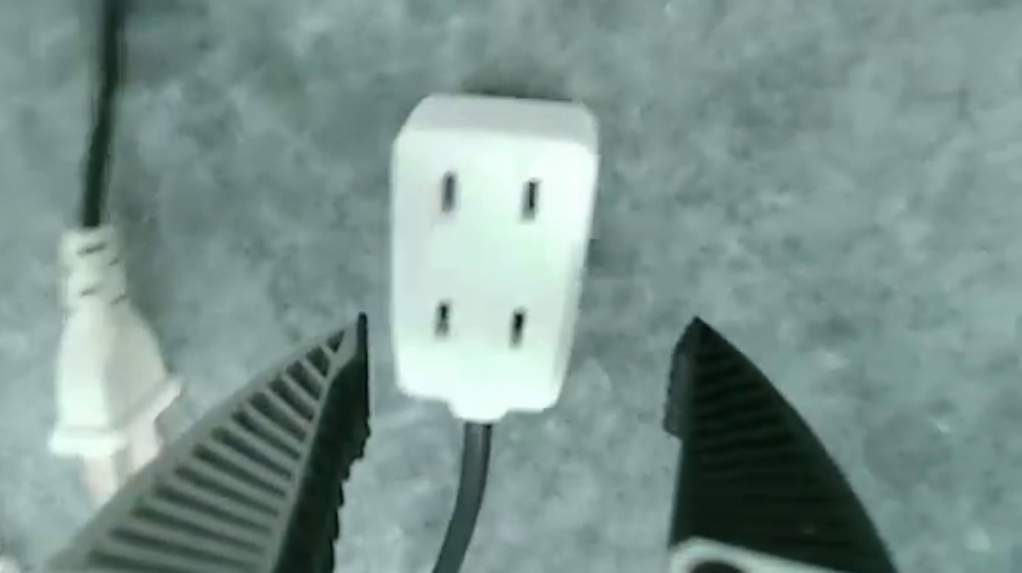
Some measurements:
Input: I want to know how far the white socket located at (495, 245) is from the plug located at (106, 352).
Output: 3.1in.
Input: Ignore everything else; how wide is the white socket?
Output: 1.2in.
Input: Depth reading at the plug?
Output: 5.9in.
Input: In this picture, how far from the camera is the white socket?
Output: 4.9in.
